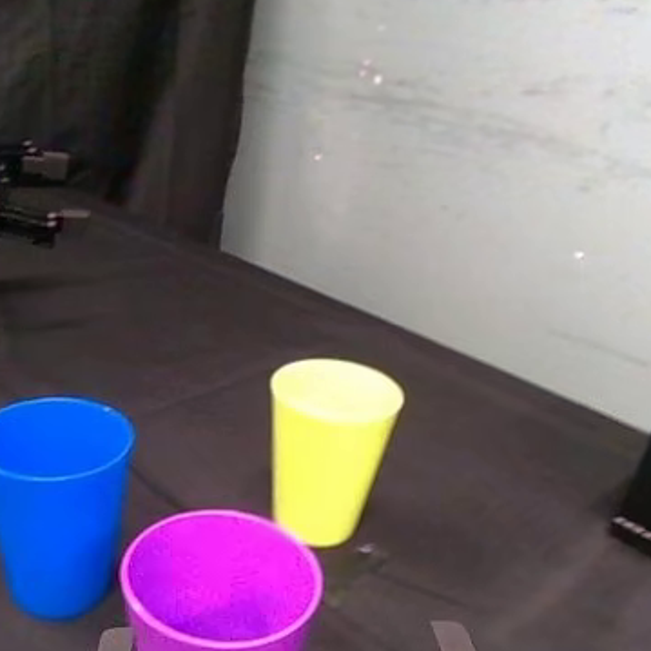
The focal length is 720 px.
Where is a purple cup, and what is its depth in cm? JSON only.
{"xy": [220, 588], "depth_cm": 26.6}
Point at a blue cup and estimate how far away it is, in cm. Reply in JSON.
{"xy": [51, 457], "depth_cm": 32.5}
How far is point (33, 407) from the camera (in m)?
0.311
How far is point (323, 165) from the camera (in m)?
1.003
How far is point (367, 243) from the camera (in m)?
0.981
